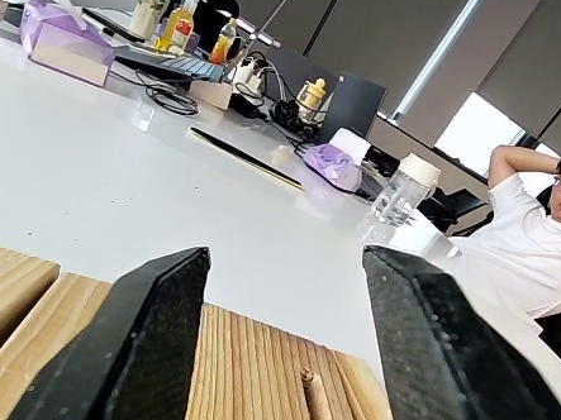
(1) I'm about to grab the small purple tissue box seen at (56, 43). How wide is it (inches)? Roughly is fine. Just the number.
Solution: 3
